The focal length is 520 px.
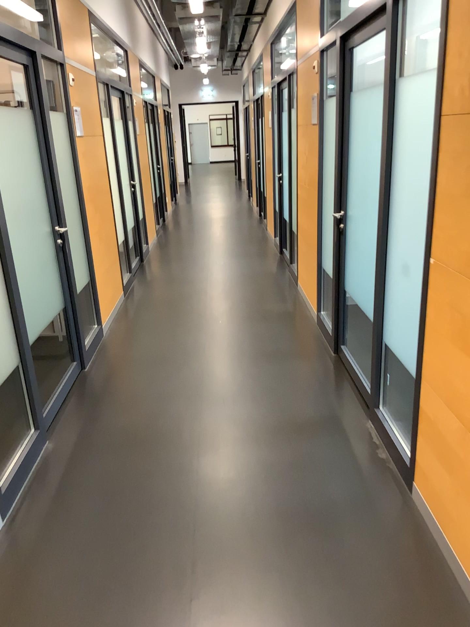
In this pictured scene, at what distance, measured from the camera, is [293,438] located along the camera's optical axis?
276 cm

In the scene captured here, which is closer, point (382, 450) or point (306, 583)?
point (306, 583)

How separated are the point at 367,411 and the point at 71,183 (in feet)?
8.08

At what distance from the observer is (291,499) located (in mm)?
2305

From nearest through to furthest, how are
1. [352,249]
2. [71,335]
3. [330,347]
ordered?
[71,335] → [330,347] → [352,249]

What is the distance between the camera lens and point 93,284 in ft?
13.6

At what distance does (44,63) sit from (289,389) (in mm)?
2504

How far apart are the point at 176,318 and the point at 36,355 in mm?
1342

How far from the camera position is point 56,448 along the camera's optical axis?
2770 millimetres

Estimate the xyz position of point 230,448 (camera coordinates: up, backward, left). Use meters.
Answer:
(-0.74, -2.70, 0.02)

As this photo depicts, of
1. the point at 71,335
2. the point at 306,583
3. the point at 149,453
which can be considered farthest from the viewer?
the point at 71,335

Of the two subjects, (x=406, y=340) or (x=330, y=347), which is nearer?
(x=406, y=340)

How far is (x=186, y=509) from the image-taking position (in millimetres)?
2283

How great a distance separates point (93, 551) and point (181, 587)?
0.42 m

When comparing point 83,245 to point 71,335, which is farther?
point 83,245

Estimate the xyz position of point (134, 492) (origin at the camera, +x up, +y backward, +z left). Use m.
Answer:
(-0.86, -2.41, 0.46)

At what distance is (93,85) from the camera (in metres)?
4.42

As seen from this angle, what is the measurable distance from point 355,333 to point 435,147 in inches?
85.4

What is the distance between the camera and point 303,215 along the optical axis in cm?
464

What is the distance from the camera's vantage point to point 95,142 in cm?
435

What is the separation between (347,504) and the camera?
226 cm

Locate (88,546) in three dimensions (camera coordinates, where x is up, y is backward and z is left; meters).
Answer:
(-0.97, -2.10, 0.59)

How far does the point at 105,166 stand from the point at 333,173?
6.88ft
